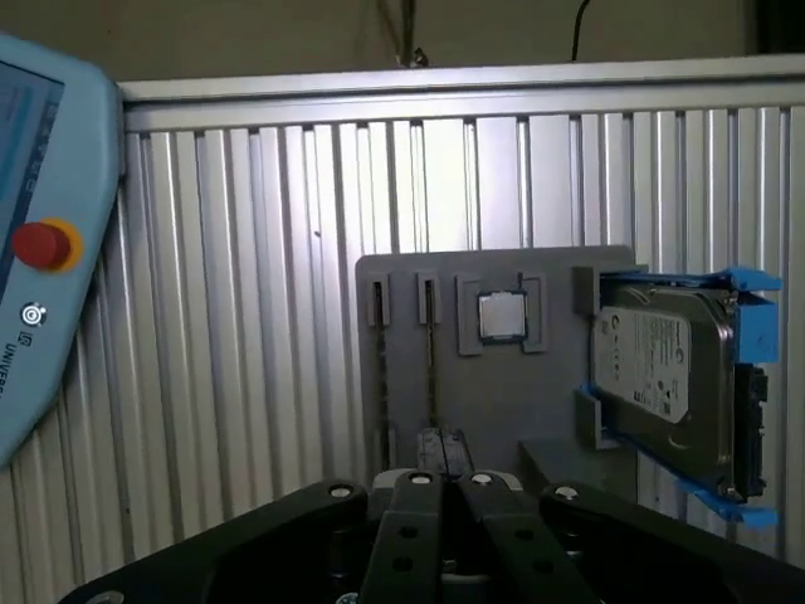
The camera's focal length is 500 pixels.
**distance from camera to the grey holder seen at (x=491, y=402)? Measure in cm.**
Around 37.1 cm.

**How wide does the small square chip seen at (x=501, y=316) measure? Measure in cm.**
Around 3.4 cm.

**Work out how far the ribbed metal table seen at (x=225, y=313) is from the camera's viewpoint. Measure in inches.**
Around 14.6 in.

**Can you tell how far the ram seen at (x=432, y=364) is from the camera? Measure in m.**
Around 0.366 m.

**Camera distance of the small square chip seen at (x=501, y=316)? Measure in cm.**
Around 35.6 cm.

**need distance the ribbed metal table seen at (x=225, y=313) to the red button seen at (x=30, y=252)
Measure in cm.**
Around 12.6 cm.

